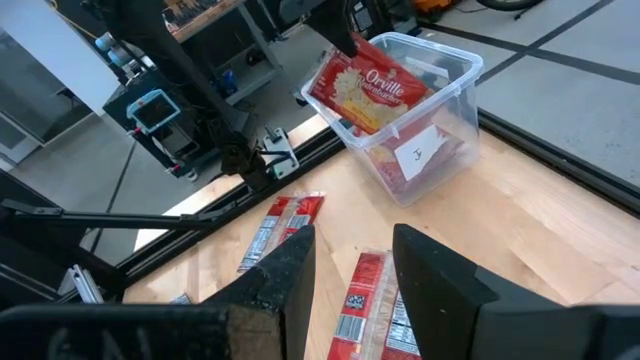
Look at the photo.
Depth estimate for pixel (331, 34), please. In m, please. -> Around 0.397m.
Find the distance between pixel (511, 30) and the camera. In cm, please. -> Close to 216.9cm.
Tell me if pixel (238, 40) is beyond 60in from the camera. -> Yes.
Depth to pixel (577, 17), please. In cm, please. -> I'd say 193.5cm.
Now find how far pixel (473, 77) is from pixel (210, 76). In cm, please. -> approx 269.2cm
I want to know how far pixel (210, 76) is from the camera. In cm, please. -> The depth is 269.5cm.
